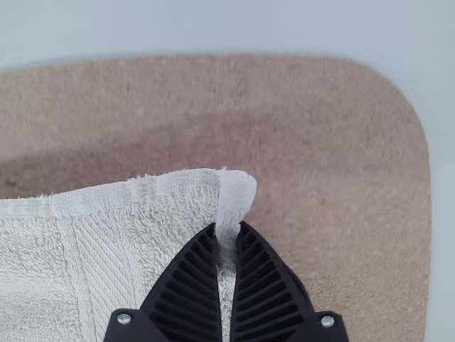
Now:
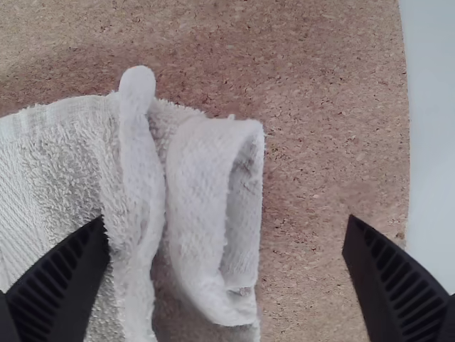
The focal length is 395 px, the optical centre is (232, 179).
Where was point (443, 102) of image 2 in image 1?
out of view
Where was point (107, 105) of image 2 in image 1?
moved
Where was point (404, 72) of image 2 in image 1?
out of view
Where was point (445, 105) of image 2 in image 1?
out of view
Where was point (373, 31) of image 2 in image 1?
out of view
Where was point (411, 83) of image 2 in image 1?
out of view
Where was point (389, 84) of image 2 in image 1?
out of view
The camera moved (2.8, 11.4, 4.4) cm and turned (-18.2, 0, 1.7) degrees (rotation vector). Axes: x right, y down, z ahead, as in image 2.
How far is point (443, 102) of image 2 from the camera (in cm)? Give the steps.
Match in image 1: out of view, so can't triangulate
Depth: about 12.4 cm
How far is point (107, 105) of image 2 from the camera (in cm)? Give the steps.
Match in image 1: it moved, so can't triangulate
Depth: about 10.8 cm
